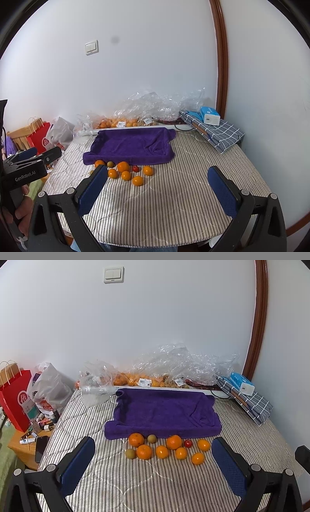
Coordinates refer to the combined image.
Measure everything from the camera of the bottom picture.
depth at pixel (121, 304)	53.8 cm
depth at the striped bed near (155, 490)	24.8 cm
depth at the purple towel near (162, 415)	47.2 cm
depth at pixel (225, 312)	59.7 cm
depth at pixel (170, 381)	62.8 cm
